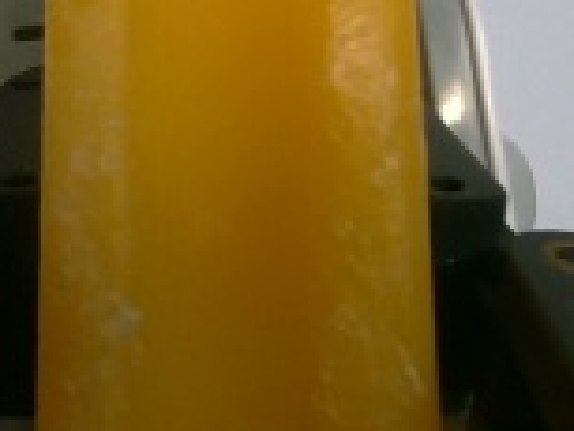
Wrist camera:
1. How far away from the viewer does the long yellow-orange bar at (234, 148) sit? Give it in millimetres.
72 millimetres
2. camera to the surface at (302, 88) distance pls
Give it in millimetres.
73 millimetres
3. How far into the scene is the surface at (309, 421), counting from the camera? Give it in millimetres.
72 millimetres
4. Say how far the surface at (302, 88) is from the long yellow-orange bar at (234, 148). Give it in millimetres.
8 millimetres
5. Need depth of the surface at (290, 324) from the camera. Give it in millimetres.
72 millimetres
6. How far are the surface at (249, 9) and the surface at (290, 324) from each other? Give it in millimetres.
28 millimetres
